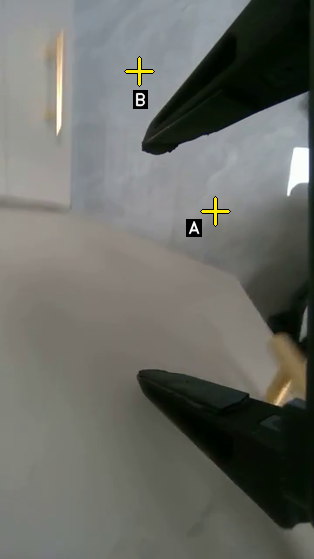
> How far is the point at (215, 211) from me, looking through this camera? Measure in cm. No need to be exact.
about 68 centimetres
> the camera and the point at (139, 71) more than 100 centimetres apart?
no
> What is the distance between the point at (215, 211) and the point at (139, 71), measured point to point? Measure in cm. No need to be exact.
about 36 centimetres
